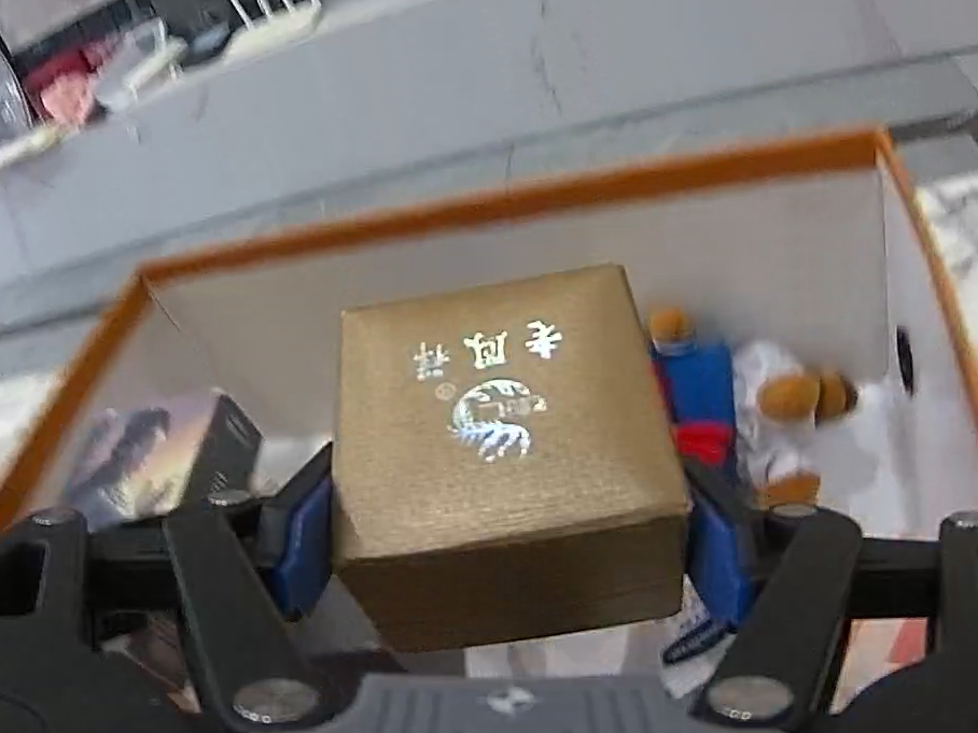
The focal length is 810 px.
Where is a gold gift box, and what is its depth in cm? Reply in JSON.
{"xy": [507, 475], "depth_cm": 11.5}
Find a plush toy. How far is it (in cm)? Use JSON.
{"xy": [783, 403], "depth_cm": 23.5}
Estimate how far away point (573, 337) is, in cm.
13.2
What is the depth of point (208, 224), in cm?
157.8
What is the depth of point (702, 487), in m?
0.11
